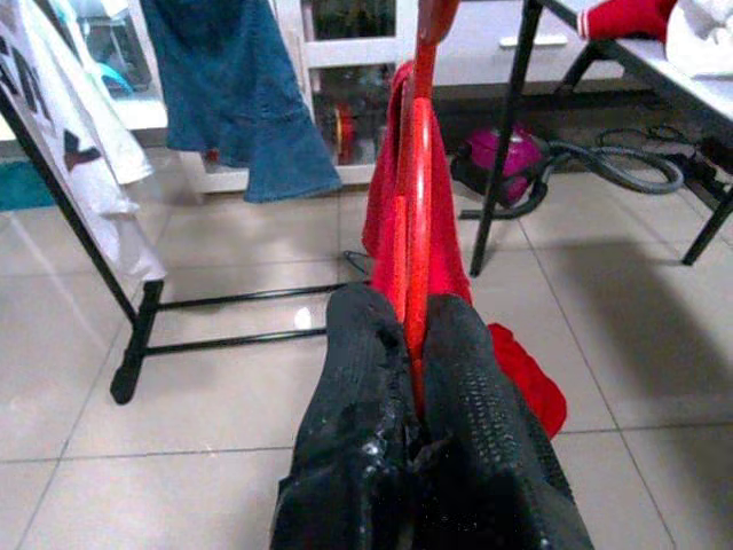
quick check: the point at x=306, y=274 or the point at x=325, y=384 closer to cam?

The point at x=325, y=384.

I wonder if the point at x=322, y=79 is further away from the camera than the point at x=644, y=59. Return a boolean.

True

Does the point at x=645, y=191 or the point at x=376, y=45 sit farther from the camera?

The point at x=645, y=191.

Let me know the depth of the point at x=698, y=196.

1291 millimetres.

